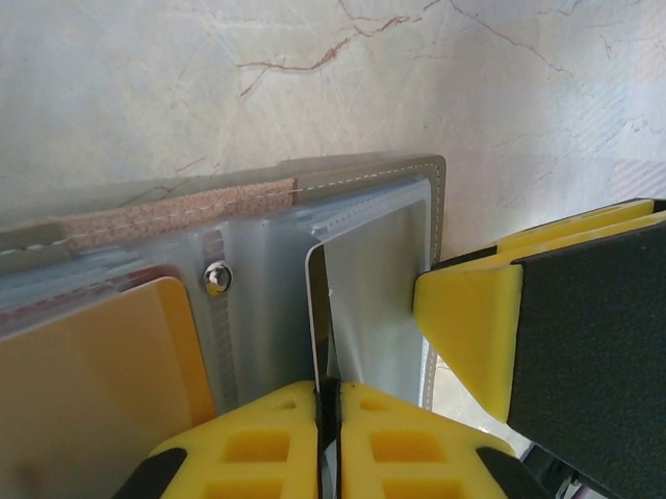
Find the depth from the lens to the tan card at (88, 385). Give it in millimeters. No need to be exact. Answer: The tan card at (88, 385) sits about 58 millimetres away.
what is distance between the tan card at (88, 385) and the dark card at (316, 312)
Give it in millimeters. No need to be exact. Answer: 43 millimetres or so.
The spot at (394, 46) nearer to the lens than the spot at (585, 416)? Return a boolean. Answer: false
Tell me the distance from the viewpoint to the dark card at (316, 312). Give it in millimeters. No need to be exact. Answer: It's about 86 millimetres away.
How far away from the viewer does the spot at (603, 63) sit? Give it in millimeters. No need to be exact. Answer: 200 millimetres.
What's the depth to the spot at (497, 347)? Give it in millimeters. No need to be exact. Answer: The camera is 87 millimetres from the spot at (497, 347).
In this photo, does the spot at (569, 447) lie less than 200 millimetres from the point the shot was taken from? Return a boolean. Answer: true
